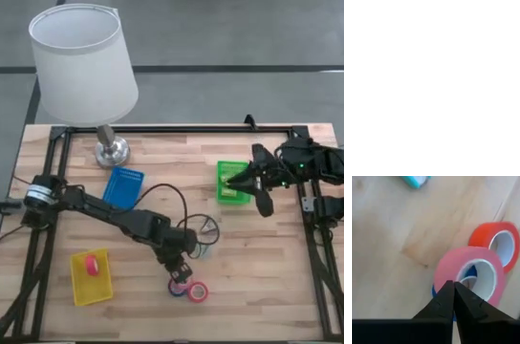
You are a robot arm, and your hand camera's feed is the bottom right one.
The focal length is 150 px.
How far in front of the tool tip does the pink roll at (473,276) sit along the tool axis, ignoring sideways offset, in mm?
42

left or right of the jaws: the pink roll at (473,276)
right

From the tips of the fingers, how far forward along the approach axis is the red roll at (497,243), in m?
0.095

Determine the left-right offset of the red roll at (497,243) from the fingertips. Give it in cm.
6.5 to the right

